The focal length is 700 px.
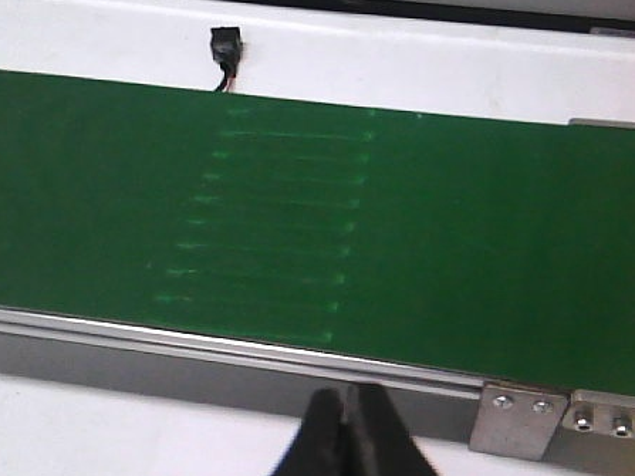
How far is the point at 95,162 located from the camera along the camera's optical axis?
360 mm

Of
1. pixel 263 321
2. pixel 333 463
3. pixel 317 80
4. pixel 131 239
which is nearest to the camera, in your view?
pixel 333 463

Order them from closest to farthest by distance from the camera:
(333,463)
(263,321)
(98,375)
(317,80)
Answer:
(333,463) → (263,321) → (98,375) → (317,80)

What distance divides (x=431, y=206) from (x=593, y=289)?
0.081 meters

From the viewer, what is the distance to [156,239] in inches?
12.91

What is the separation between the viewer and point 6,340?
344 millimetres

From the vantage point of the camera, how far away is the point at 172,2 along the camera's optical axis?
1.832 feet

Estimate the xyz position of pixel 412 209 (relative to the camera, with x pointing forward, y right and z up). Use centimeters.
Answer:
(32.9, 4.5, 1.3)

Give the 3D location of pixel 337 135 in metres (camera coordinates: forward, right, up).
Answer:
(0.360, 0.010, 0.053)

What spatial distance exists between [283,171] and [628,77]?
0.273 m

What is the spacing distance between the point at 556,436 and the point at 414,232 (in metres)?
0.119

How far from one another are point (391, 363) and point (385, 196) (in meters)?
0.088

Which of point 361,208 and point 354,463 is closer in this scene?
point 354,463

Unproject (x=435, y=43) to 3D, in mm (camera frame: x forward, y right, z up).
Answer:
(510, 86, 141)

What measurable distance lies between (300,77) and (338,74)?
0.027 metres

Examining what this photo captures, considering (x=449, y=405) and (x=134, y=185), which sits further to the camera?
(x=134, y=185)

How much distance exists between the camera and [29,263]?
32.5 centimetres

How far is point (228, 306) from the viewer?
11.94 inches

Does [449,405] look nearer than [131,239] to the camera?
Yes

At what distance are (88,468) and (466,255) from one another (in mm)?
205

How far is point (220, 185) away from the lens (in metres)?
0.346

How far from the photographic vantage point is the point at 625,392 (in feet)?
0.877

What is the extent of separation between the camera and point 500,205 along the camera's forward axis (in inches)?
12.87
